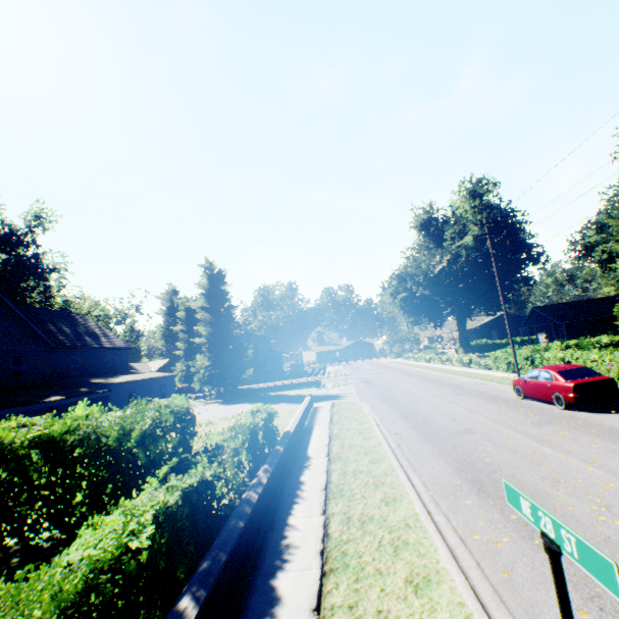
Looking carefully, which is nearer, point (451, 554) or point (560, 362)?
point (451, 554)

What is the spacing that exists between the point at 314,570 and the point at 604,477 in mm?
6852

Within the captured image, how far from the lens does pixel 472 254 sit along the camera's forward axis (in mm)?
38048

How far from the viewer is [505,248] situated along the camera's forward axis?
43368 mm

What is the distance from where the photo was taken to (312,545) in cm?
603

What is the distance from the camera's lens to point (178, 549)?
4912 millimetres

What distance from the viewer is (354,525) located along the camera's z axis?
6497 millimetres

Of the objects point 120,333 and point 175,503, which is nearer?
point 175,503

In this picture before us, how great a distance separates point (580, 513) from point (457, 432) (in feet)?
20.1

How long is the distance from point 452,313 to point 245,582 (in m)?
44.5

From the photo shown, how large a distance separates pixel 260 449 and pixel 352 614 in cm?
616

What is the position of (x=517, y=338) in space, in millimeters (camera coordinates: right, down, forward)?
(36146, 5094, 57020)

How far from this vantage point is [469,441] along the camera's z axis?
11.1m

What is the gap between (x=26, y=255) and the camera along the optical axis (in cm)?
3796

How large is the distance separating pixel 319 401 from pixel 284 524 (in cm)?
1811

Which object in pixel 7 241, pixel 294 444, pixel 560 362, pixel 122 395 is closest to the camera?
pixel 294 444

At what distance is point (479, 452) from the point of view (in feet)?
32.5

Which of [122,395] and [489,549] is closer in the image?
[489,549]

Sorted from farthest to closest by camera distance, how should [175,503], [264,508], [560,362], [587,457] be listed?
[560,362]
[587,457]
[264,508]
[175,503]

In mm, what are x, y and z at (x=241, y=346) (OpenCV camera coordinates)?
(-7747, 4235, 36814)

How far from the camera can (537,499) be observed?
681 cm

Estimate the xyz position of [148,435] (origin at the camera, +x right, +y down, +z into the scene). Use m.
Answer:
(-3.46, 2.73, 6.96)

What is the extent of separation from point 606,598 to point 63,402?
24927 millimetres
